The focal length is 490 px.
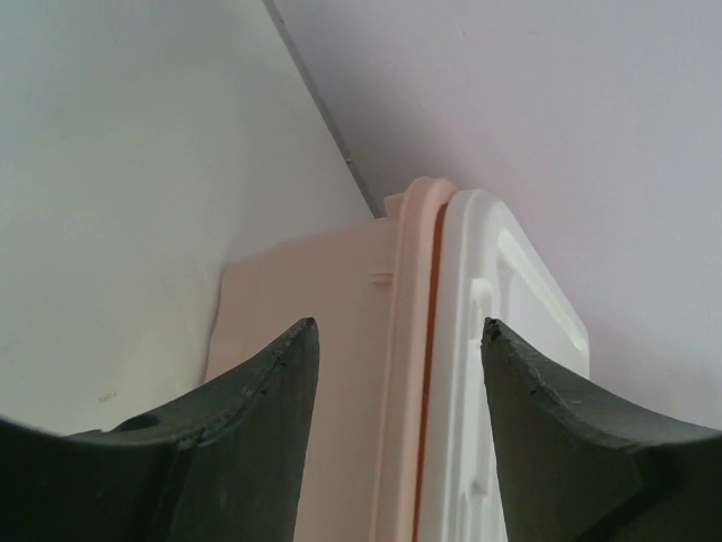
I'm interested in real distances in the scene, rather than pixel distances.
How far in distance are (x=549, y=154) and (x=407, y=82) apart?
123mm

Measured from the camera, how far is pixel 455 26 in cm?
32.9

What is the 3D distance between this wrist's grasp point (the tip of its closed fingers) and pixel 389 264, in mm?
58

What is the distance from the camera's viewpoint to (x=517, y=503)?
99 mm

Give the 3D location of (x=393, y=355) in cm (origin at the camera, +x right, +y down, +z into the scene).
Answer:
(1.3, 3.2, 18.3)

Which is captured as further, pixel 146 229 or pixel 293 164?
pixel 293 164

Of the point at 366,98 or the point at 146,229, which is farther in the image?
the point at 366,98

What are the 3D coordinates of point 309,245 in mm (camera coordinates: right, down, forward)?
(-25, -13, 246)

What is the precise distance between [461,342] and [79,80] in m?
0.208

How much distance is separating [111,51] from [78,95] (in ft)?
0.104

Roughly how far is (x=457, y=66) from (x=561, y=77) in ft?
0.243

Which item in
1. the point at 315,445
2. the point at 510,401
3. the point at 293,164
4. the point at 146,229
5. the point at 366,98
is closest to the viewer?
the point at 510,401

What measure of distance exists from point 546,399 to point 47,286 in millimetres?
211

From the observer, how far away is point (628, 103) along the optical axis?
318 mm

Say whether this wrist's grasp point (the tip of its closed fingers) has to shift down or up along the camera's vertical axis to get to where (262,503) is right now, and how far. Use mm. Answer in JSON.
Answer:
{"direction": "down", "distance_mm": 24}

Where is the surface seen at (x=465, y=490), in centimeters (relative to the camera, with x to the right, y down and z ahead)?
(3.8, 7.9, 17.1)

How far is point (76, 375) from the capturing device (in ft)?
0.723

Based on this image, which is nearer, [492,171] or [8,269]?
[8,269]

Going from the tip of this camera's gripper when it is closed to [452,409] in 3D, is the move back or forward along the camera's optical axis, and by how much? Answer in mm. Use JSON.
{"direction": "forward", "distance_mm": 26}

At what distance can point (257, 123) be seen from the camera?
12.91 inches

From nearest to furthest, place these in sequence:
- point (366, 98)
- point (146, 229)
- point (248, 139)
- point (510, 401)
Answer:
point (510, 401) → point (146, 229) → point (248, 139) → point (366, 98)

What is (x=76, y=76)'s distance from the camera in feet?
0.760

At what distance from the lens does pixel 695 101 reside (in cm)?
30.0

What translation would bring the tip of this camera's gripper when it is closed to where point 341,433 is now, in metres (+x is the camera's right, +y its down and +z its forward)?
(-0.020, 0.045, 0.042)

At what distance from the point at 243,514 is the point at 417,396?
0.348ft

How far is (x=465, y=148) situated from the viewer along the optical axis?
391 mm

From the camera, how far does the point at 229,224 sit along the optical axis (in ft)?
0.986
